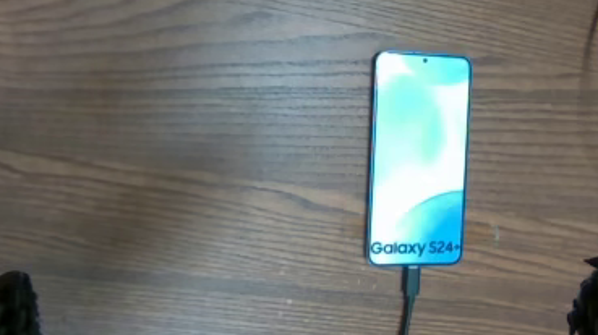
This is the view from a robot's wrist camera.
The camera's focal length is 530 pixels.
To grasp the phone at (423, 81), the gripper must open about 7.3 cm.
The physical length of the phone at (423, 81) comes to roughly 15.5 cm.
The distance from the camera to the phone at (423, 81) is 38.6 cm.
